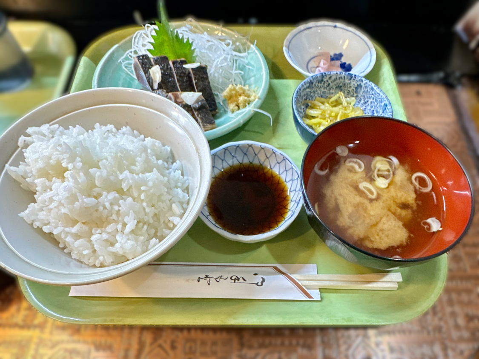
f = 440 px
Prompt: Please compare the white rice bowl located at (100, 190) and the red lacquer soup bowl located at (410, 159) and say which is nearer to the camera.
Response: the white rice bowl

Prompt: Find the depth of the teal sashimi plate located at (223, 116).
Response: 15.3 inches

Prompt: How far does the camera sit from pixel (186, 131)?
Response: 11.9 inches

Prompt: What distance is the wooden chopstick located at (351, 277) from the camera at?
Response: 11.7 inches

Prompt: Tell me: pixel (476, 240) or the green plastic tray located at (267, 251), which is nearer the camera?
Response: the green plastic tray located at (267, 251)

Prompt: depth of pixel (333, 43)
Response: 17.2 inches

